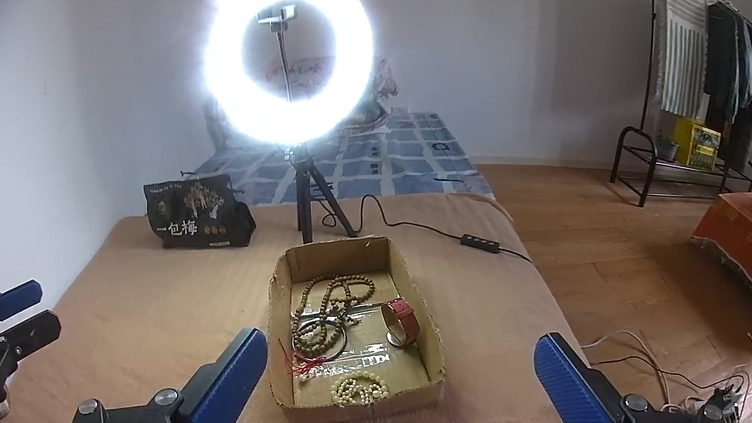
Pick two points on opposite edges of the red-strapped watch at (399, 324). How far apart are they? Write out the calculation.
Actual size ≈ 5.7 cm
Opposite edges: (391, 300), (407, 345)
Size in the image = sqrt((407 - 391)^2 + (345 - 300)^2) = 48 px
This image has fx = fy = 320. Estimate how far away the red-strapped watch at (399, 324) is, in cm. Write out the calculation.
Depth = focal length * actual size / size in the image = 320 * 5.7 / 48 = 38.0 cm
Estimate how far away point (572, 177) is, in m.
1.704
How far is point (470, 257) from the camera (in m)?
0.546
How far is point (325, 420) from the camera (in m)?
0.281
